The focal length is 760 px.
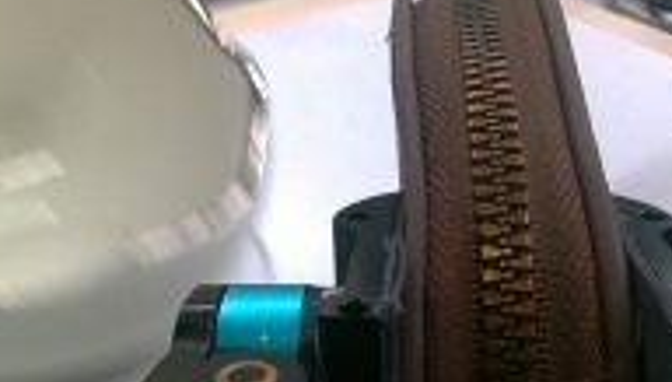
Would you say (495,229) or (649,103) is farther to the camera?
(649,103)

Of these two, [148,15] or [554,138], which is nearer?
[554,138]

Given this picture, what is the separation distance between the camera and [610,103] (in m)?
0.475

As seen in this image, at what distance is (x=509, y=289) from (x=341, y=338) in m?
0.019

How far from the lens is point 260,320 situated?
90 mm

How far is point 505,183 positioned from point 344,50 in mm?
411

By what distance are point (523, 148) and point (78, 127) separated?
21.2 cm

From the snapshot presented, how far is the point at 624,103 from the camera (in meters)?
0.478

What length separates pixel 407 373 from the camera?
3.26 inches

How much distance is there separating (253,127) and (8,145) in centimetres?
9.3

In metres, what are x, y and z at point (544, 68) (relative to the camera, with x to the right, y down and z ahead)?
(0.028, -0.017, 0.102)

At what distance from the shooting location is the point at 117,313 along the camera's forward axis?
0.190 m

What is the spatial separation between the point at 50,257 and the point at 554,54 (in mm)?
195

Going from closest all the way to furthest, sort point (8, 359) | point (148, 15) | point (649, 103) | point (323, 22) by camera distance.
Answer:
point (8, 359) < point (148, 15) < point (649, 103) < point (323, 22)

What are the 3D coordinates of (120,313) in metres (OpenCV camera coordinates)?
(-0.052, 0.030, 0.191)

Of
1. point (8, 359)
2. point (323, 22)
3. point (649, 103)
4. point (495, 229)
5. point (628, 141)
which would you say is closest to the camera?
point (495, 229)

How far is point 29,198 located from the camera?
0.263 metres

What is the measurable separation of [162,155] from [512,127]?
187mm

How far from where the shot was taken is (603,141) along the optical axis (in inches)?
16.89

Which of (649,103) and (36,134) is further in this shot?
(649,103)

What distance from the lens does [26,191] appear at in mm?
264

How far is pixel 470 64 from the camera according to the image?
0.343 ft

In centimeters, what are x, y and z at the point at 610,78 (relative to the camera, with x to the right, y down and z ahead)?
(19.0, -7.8, 51.3)
